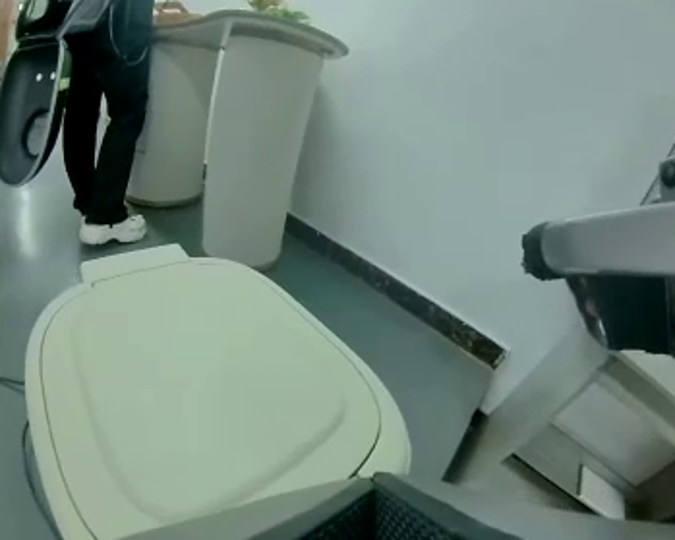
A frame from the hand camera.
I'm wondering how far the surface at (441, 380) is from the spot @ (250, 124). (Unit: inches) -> about 38.0 inches
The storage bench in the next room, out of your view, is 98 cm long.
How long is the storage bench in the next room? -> 98 cm
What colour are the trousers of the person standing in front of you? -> The trousers are black.
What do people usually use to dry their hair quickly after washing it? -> A hair dryer
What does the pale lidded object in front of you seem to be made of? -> It seems to be made of smooth plastic.
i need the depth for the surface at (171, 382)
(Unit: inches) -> about 6.3 inches
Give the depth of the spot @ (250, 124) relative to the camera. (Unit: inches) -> about 32.7 inches
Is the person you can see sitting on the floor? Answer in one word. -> No
